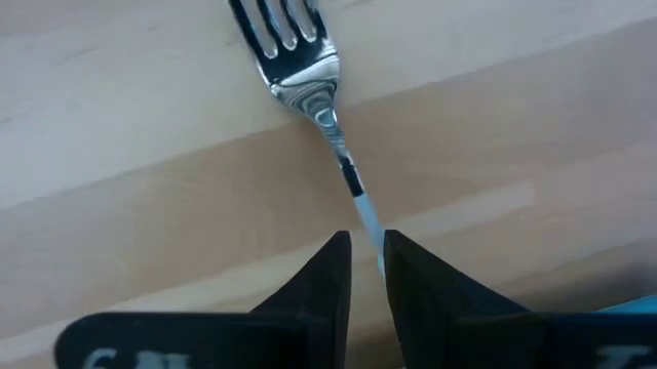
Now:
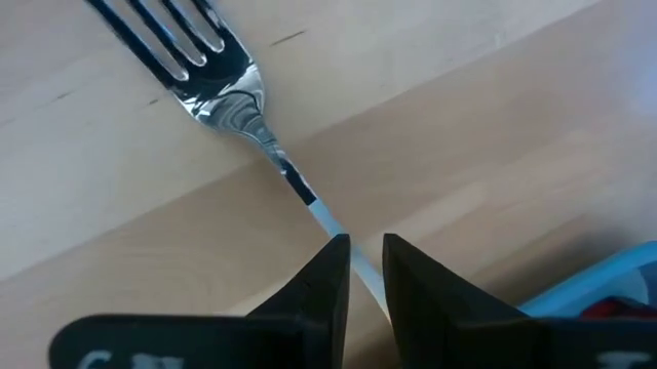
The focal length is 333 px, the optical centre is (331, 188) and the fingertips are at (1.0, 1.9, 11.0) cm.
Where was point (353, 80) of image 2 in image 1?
[413, 54]
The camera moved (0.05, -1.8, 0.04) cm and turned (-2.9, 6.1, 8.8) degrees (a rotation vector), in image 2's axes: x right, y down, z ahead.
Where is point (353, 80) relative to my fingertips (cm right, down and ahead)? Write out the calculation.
In image 1: (413, 54)
Lens distortion: small
Without the rotation = (413, 54) rotated by (2.9, -6.1, -8.8) degrees = (355, 28)
Parallax in y = 28 - 80 = -52 px
Pixels from centre = 28 - 188 = -160 px
Depth = (focal length * move down - pixels from centre * move ahead) / parallax = (333 * (-1.8) - (-160) * 0.04) / (-52) = (-599.4 - (-6.4)) / (-52) = -593 / (-52) = 11.4 cm
Right of the camera = (x - centre x) * depth / focal length = (353 - 331) * 11.4 / 333 = 0.8 cm
Down from the camera = (y - centre y) * depth / focal length = (80 - 188) * 11.4 / 333 = -3.7 cm
From the fingertips = (right, down, depth) - fingertips = (0.8, -3.7, 11.4) - (1.0, 1.9, 11.0) = (-0.2, -5.6, 0.4) cm
Is that point where the fingertips would close? no
